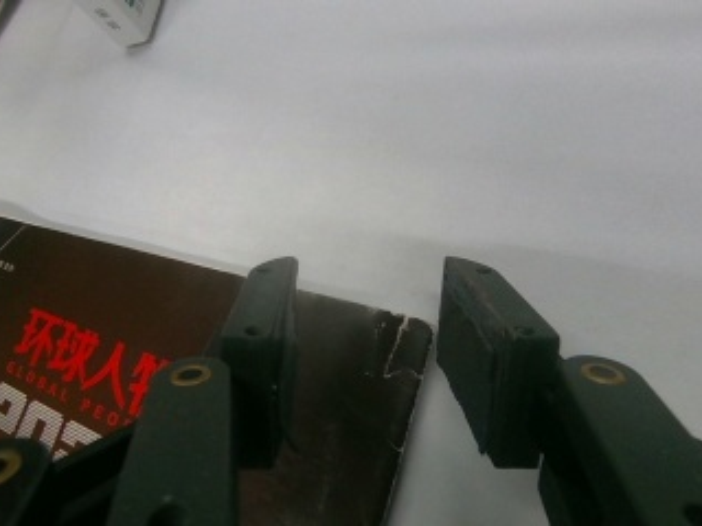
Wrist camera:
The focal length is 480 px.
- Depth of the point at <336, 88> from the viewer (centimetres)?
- approx. 15.5 cm
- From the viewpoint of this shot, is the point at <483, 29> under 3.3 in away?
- no
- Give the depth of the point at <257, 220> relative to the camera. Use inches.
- approx. 5.9 in
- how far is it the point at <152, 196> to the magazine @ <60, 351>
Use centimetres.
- approx. 6.1 cm
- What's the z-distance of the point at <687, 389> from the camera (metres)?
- approx. 0.100 m
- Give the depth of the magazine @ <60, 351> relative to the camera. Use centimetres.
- approx. 14.9 cm
